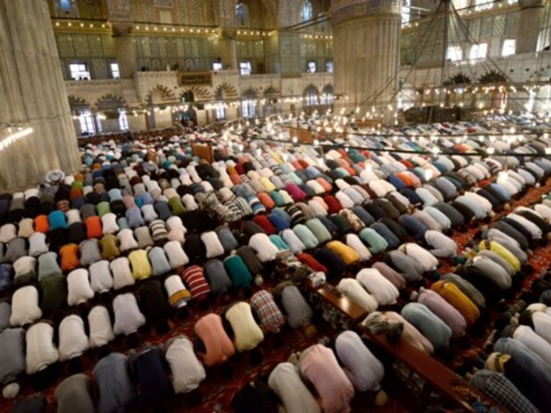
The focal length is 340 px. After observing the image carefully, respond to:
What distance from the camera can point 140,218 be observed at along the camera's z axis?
26.5 feet

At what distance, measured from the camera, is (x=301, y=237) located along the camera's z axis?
275 inches

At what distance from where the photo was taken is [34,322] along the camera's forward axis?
4.94m

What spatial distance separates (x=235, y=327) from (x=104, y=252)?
147 inches

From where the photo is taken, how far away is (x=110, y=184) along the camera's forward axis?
1046 cm

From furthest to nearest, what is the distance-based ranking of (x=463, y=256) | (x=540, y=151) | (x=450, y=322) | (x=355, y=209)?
(x=540, y=151)
(x=355, y=209)
(x=463, y=256)
(x=450, y=322)

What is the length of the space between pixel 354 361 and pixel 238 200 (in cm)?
551

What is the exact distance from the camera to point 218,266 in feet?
19.1

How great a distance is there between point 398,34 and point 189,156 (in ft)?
41.2

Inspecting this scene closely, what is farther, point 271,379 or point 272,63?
point 272,63

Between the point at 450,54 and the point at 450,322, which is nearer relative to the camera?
the point at 450,322

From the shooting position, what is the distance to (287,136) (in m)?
15.2

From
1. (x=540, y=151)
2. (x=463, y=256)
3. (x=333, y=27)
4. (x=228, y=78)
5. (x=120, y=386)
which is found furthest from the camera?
(x=228, y=78)

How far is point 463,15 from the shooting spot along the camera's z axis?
25279mm

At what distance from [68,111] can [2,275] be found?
26.5 ft

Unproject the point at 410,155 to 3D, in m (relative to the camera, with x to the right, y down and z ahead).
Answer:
(4.80, -1.81, 12.51)

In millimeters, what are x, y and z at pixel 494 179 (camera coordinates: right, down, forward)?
(6922, -852, 11233)

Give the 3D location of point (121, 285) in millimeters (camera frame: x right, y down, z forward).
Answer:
(-2649, 1354, 5744)

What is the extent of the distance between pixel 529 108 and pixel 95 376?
27.0 m

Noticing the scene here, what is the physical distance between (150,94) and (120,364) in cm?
2120

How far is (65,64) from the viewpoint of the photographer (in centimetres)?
2150

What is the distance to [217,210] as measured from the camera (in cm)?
862

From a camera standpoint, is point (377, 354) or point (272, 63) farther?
point (272, 63)
